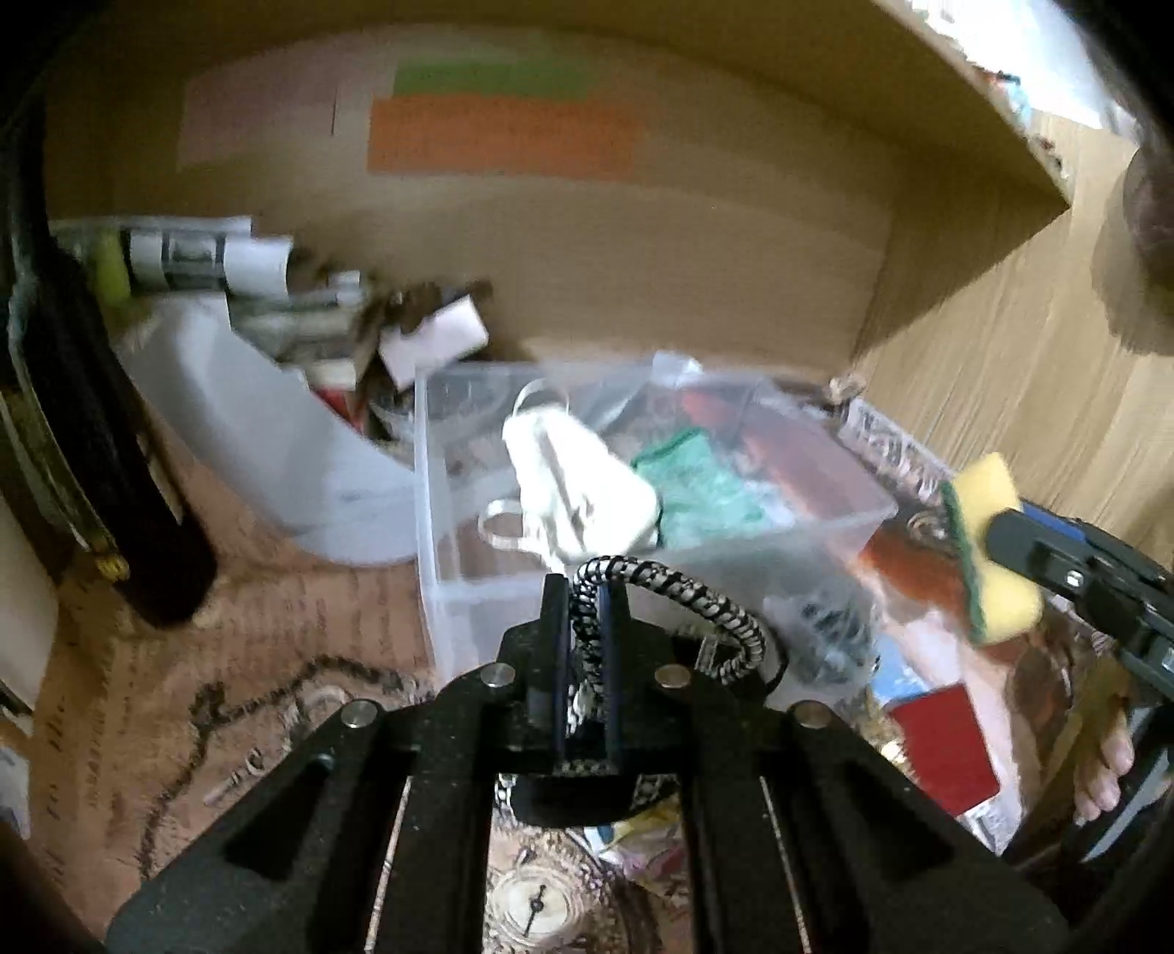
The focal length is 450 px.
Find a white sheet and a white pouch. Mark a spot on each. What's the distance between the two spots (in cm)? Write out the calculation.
White sheet: pixel (243, 412), depth ≈ 19.4 cm
White pouch: pixel (573, 485), depth ≈ 25.0 cm
Gap across the image ≈ 18.6 cm
Depth gap = 25.0 - 19.4 = 5.6 cm
Total distance = √(gap across the image² + depth gap²) = √(18.6² + 5.6²) = 19.4 cm
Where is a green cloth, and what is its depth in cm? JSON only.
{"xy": [698, 492], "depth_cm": 27.2}
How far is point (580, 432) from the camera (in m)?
0.259
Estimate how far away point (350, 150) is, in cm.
23.6
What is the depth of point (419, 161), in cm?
26.0
